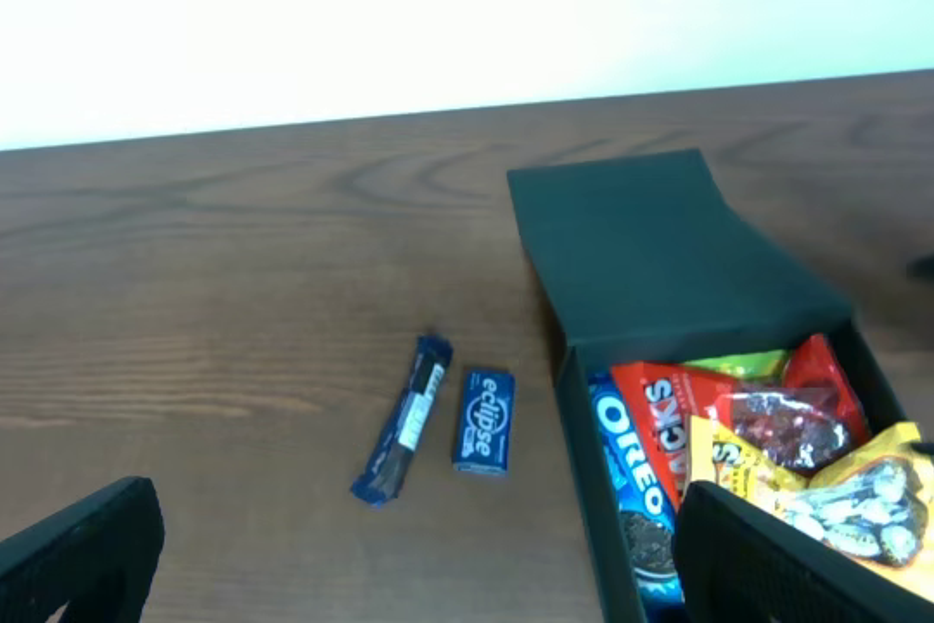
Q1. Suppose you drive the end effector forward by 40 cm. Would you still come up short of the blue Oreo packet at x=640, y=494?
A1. nope

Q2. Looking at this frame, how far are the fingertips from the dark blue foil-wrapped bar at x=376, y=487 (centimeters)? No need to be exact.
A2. Around 33 cm, I'd say.

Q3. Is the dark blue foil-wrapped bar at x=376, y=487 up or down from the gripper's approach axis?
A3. In the gripper's frame, pointing straight at the dark blue foil-wrapped bar at x=376, y=487 requires the gripper to move down.

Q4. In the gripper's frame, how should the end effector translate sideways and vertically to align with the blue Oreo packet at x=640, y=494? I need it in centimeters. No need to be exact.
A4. To center the blue Oreo packet at x=640, y=494 on the tool axis, the gripper moves 15 cm right and 20 cm down.

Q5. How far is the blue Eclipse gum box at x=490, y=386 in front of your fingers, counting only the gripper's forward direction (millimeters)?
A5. 302 mm or so.

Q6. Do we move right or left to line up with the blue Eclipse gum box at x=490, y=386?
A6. For the blue Eclipse gum box at x=490, y=386, it's right.

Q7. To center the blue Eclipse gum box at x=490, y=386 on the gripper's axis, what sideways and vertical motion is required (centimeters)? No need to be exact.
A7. To center the blue Eclipse gum box at x=490, y=386 on the tool axis, the gripper moves 6 cm right and 18 cm down.

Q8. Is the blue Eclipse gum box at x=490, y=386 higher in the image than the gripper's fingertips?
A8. Yep.

